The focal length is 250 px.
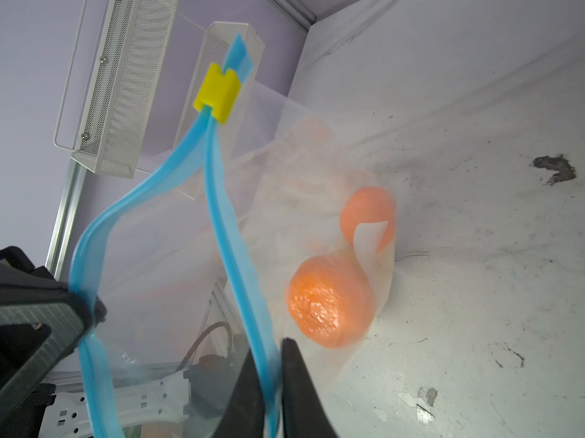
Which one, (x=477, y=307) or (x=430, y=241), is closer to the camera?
(x=477, y=307)

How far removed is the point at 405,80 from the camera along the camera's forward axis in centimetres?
38.5

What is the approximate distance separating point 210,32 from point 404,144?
18.01 inches

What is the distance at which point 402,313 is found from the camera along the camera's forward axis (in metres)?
0.326

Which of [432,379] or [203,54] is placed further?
[203,54]

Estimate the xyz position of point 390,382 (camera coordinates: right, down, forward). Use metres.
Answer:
(0.118, 0.188, 0.322)

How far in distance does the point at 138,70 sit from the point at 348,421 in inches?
23.32

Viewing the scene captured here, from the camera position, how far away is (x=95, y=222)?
0.094 metres

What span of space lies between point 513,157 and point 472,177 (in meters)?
0.038

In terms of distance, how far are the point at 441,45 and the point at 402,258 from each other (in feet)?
0.918

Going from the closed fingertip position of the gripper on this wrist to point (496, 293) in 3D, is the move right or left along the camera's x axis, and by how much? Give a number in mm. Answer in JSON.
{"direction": "right", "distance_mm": 209}

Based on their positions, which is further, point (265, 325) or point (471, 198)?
point (471, 198)

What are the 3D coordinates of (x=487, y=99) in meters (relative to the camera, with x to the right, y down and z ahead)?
(0.221, -0.129, 0.301)

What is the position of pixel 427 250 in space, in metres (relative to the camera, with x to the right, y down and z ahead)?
(0.162, 0.035, 0.318)

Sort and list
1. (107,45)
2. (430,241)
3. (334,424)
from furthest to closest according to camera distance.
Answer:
(107,45) → (334,424) → (430,241)

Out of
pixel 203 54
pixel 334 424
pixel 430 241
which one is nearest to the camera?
pixel 430 241

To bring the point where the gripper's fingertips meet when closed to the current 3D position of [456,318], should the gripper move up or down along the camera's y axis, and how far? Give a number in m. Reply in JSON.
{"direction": "down", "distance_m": 0.051}

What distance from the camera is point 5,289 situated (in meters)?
0.096

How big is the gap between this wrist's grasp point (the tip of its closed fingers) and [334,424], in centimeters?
36.0

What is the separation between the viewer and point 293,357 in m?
0.082

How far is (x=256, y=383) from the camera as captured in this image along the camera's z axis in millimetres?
71

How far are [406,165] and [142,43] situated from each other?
44.8cm

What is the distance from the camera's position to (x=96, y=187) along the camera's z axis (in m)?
0.498

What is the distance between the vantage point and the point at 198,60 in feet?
1.700

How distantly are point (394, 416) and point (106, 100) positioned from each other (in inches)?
26.69

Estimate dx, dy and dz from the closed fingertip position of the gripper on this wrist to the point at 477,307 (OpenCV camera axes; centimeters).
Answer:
(19.7, 3.6, 17.8)

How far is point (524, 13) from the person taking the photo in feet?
0.950
